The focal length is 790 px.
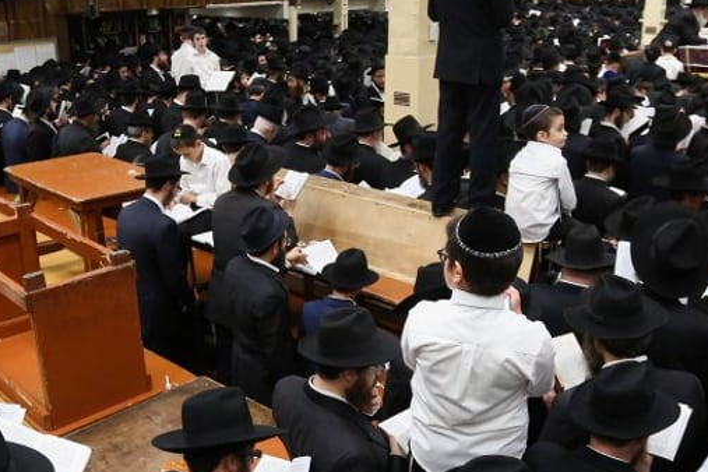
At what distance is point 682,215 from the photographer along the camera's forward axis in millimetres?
4342

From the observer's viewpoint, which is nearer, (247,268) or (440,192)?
(247,268)

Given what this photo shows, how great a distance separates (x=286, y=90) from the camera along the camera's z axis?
32.5 ft

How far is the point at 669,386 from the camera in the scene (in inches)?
130

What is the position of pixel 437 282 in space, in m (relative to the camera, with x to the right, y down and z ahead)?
(0.46, 0.27, 4.40)

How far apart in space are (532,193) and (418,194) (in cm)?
112

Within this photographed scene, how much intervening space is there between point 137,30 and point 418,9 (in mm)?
9181

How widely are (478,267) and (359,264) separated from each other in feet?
4.63

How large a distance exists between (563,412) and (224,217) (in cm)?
265

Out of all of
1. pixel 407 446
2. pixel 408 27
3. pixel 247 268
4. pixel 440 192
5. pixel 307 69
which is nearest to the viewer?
pixel 407 446

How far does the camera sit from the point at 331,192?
622cm

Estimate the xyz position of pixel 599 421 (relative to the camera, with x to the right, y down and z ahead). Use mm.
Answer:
(834, 637, 2696)

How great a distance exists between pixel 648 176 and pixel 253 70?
677cm

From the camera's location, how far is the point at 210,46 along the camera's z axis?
14501 millimetres

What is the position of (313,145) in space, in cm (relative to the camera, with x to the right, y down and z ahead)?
(-41, -86, 767)

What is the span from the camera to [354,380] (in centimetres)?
309

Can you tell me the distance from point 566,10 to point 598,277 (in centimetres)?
2172

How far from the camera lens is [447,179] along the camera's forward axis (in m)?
5.58

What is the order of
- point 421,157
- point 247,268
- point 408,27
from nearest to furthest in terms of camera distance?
1. point 247,268
2. point 421,157
3. point 408,27

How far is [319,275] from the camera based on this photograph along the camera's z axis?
503cm

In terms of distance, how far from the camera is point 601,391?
8.86 ft

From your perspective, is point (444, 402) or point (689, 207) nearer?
point (444, 402)

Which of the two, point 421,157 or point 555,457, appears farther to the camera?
point 421,157
